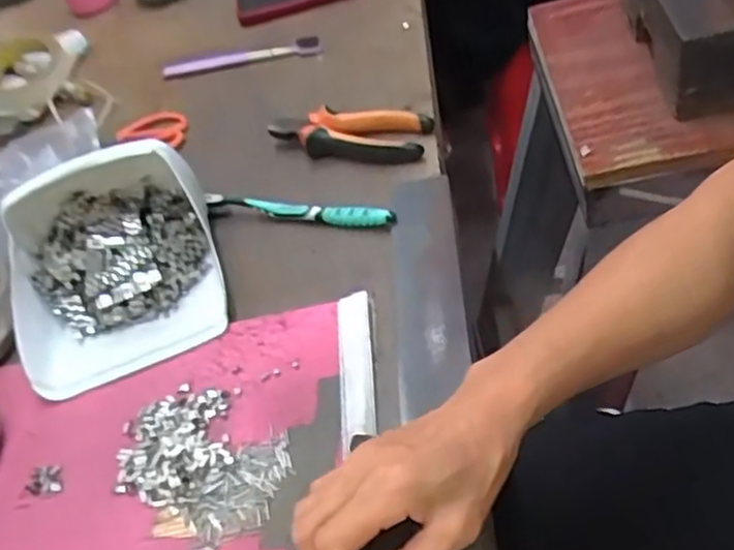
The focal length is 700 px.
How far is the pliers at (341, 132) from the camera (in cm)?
63.4
